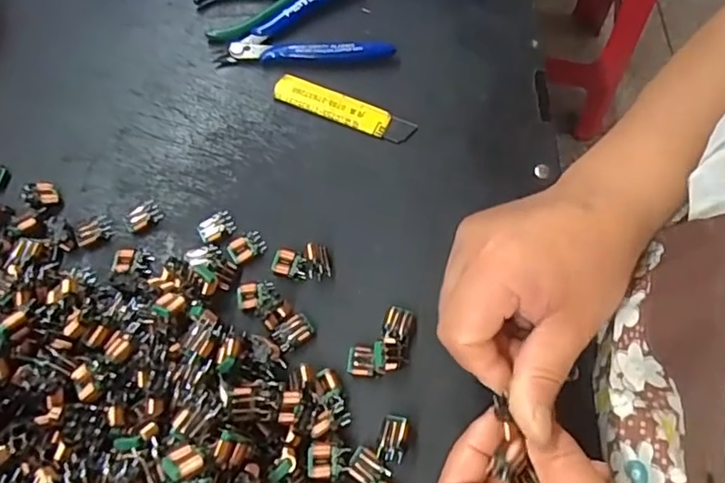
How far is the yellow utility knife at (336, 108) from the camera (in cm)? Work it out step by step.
Edge pixels: (275, 84), (412, 135)
Real size across the view ≈ 9.8 cm
Size in the image = √((412 - 275)² + (135 - 84)²) = 146 px
Focal length ≈ 560 px
Distance = focal length × real size / size in the image = 560 × 9.8 / 146 = 37.6 cm
